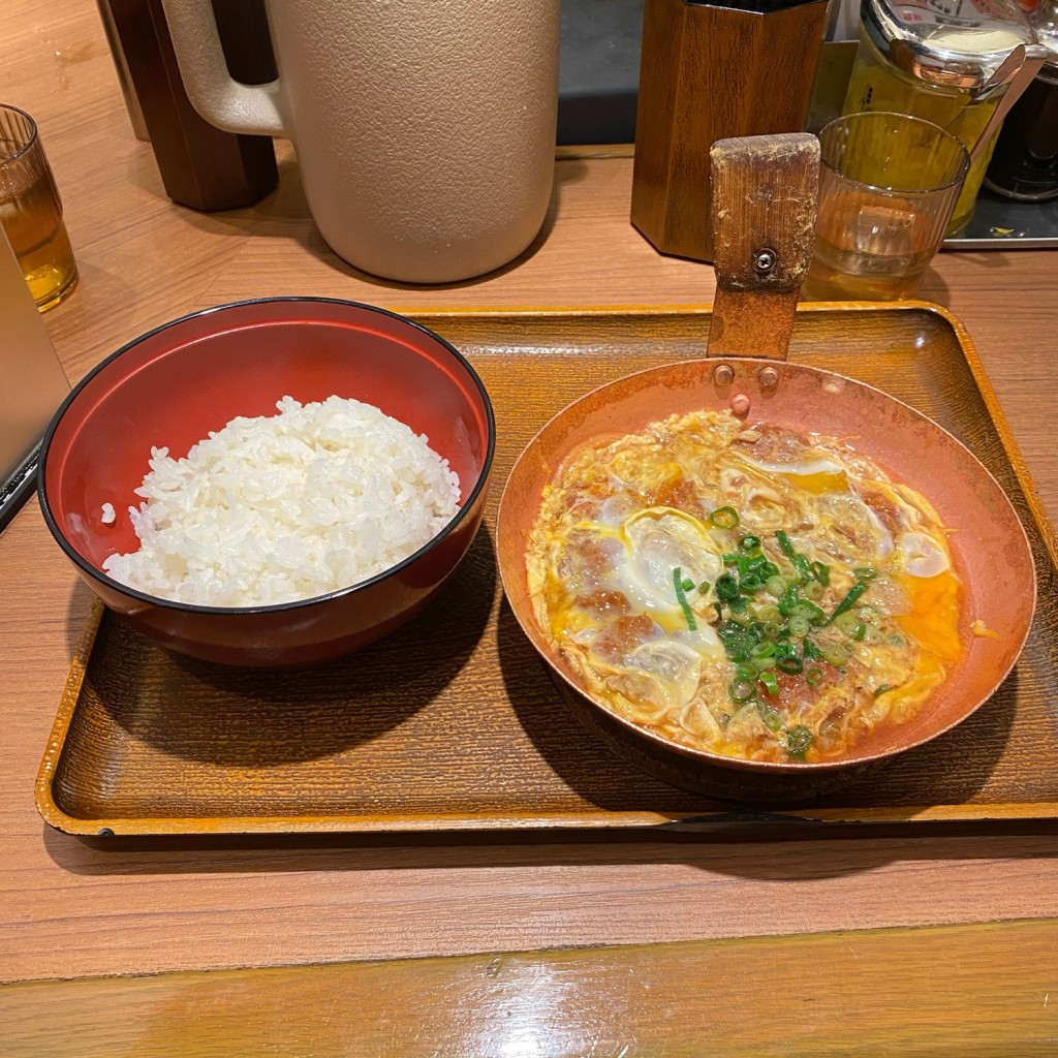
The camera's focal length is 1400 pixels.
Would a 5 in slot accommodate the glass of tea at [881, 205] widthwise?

yes

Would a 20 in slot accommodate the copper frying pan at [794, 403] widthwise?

yes

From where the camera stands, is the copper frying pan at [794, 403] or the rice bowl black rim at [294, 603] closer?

rice bowl black rim

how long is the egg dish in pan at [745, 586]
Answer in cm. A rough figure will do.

15

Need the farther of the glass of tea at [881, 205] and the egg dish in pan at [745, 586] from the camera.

glass of tea

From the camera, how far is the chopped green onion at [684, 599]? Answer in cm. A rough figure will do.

45

